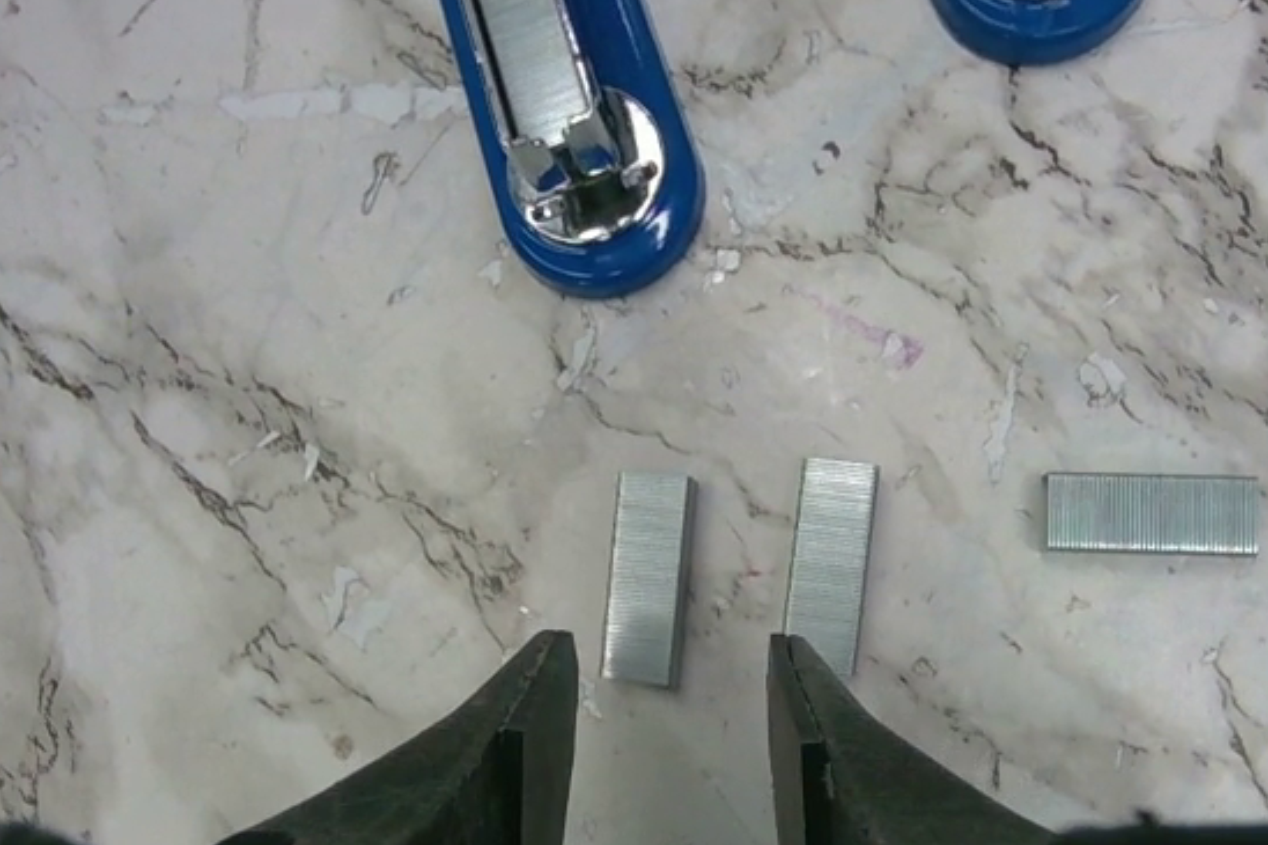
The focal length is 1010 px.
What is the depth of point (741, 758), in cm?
17.3
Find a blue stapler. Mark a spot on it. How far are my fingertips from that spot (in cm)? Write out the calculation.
Where the fingertips would meet: at (676, 657), depth ~ 14.9 cm
Blue stapler: at (1042, 35), depth ~ 16.6 cm
Forward = object depth - fingertip depth = 16.6 - 14.9 = 1.7 cm
Right of the fingertips ~ 6.0 cm
Down from the fingertips ~ -10.1 cm
Total distance = sqrt(forward**2 + right**2 + down**2) = sqrt(1.7**2 + 6.0**2 + (-10.1)**2) = 11.9 cm
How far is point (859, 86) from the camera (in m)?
0.177
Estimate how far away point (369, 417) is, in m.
0.188
